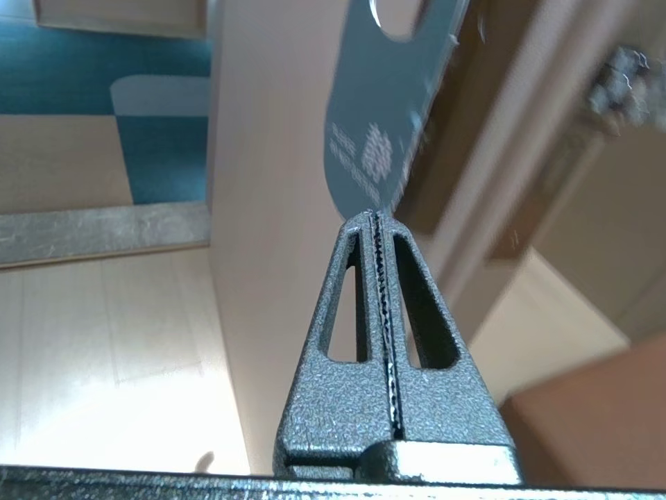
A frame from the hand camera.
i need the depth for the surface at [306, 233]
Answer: ~0.54 meters.
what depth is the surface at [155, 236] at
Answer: ~1.45 meters.
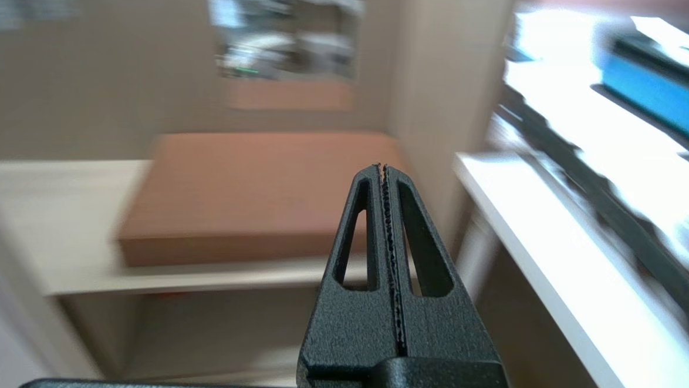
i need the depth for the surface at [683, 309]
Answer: ~0.42 meters.
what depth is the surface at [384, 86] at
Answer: ~1.14 meters.
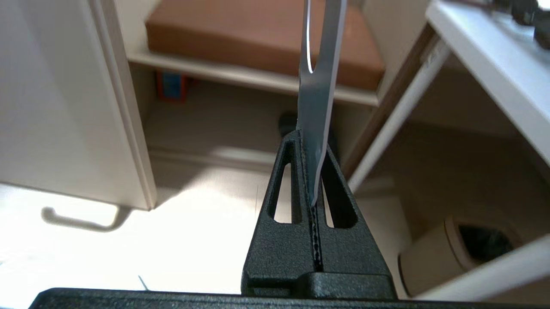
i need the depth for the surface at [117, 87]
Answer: ~0.57 meters.
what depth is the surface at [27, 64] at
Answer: ~0.54 meters.
